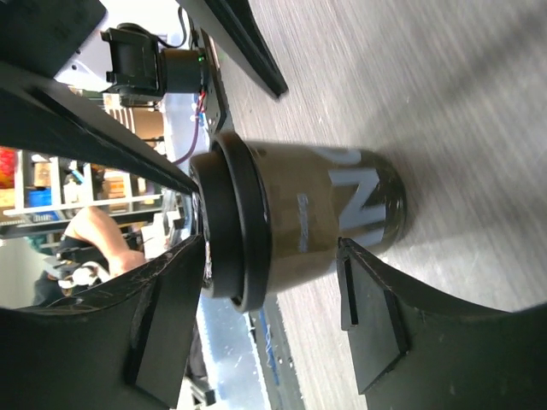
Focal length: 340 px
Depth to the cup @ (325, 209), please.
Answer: approximately 0.149 meters
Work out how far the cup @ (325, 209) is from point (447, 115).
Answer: approximately 0.075 meters
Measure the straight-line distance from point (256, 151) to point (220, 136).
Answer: approximately 0.020 meters
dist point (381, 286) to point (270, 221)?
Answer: approximately 0.057 meters
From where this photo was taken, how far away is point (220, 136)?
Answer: approximately 0.152 meters
